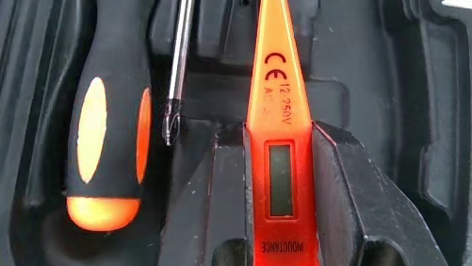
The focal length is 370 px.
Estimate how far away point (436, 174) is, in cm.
11.6
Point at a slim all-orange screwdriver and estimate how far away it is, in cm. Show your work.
Location: (272, 91)
Opposite edges: (246, 127), (312, 125)
Apparent span = sqrt((312 - 246)^2 + (127 - 125)^2) = 66 px
True span: about 1.6 cm
Distance = focal length * true span / apparent span = 370 * 1.6 / 66 = 9.0 cm
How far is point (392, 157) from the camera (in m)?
0.132
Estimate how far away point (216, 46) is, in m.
0.129
